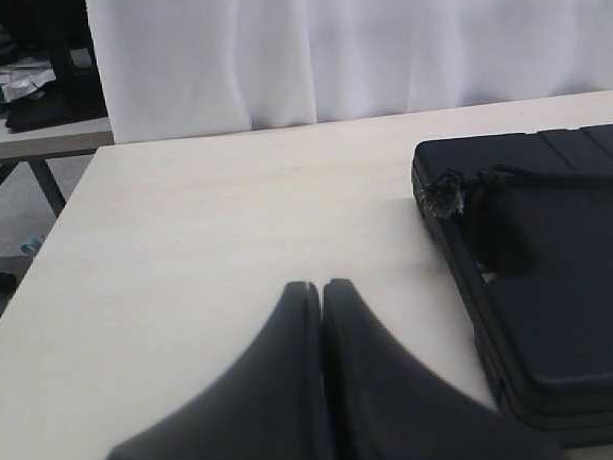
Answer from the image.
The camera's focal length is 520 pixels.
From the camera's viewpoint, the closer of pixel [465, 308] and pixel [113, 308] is pixel [465, 308].
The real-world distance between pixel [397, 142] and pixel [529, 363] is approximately 383 mm.
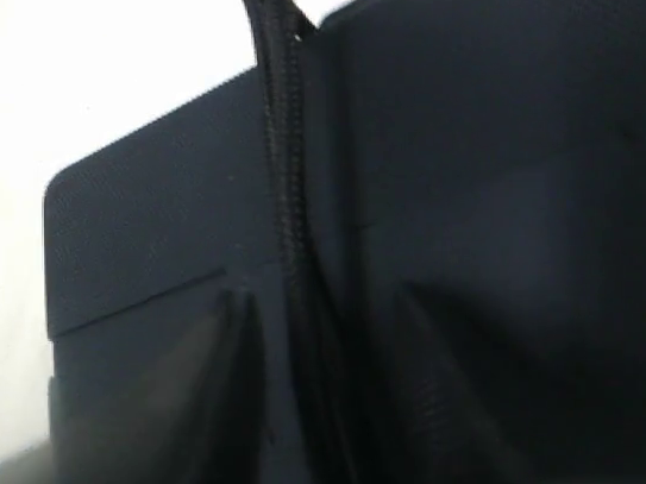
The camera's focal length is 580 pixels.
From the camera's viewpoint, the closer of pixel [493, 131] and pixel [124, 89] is pixel [493, 131].
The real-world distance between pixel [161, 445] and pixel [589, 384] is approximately 68 mm.
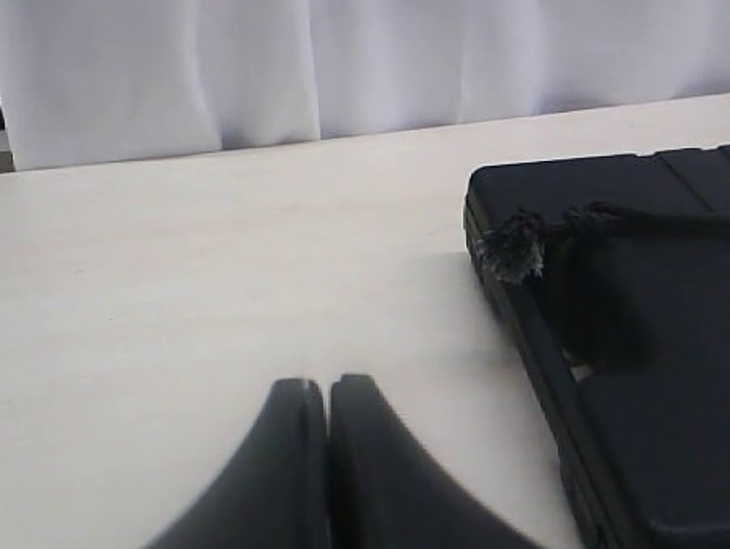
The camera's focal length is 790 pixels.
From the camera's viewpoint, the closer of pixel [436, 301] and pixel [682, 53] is pixel [436, 301].
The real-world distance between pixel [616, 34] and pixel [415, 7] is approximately 174 mm.
